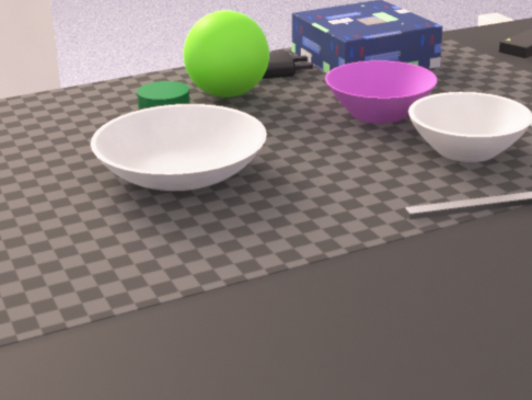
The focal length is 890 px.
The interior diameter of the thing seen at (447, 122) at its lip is 80 millimeters.
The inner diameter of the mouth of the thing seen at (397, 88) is 86 millimeters.
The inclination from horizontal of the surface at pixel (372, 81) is 53 degrees.
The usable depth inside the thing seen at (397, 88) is 28 millimeters.
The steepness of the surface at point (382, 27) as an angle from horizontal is 0 degrees.
